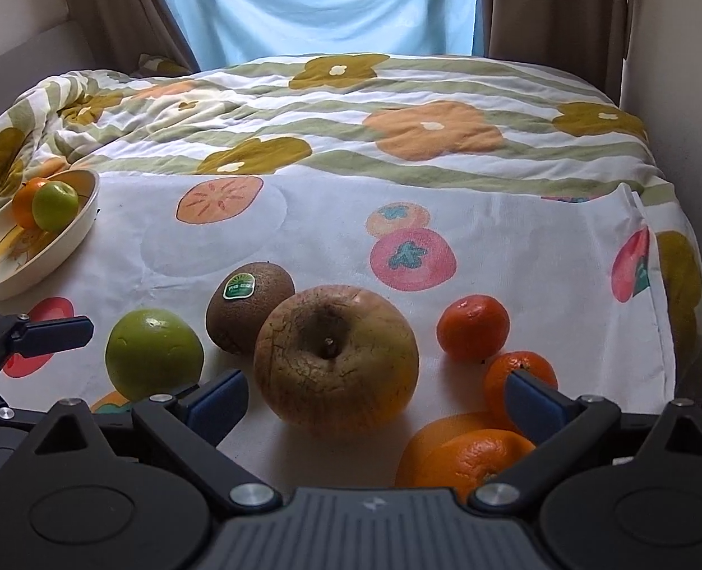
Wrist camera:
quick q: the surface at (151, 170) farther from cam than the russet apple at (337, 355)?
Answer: yep
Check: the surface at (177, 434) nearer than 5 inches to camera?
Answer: yep
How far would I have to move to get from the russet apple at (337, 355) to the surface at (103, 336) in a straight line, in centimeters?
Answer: ~19.6 centimeters
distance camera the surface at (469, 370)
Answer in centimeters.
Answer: ~21.7 centimeters
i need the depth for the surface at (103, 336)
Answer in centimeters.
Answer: ~26.2 centimeters
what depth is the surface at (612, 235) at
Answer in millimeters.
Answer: ~264 millimeters
